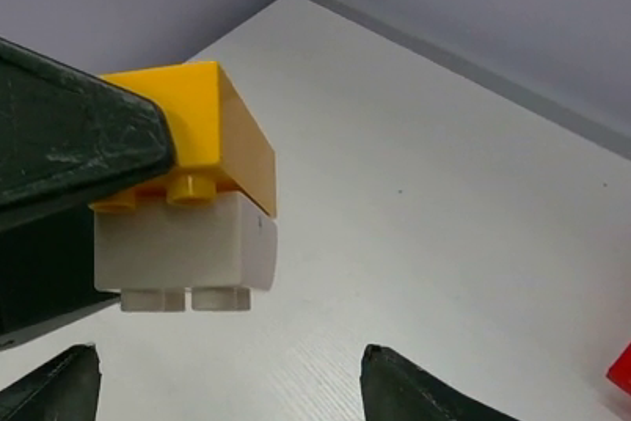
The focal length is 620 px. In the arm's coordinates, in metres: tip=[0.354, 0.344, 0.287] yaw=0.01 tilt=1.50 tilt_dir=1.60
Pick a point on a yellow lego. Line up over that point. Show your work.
Yellow lego: pixel (223, 150)
Going straight down, the gripper lands at: (227, 359)
Offset right in the image ~ 0.012 m
Offset up in the image ~ 0.011 m
Image right, in the arm's axes = (cos(yaw), sin(yaw)) = (cos(0.01), sin(0.01)) = (1.000, 0.010)
Image up, in the arm's axes = (-sin(yaw), cos(yaw)) = (-0.010, 1.000)
Move = offset right * image right + offset up * image up = 0.012 * (1.000, 0.010) + 0.011 * (-0.010, 1.000) = (0.012, 0.011) m
Goal = tip + move = (0.354, 0.344) + (0.012, 0.011) = (0.366, 0.355) m
Distance to move = sqrt(0.012**2 + 0.011**2) = 0.016 m
Lined up before moving (within 0.02 m)? 0.016 < 0.02, so yes
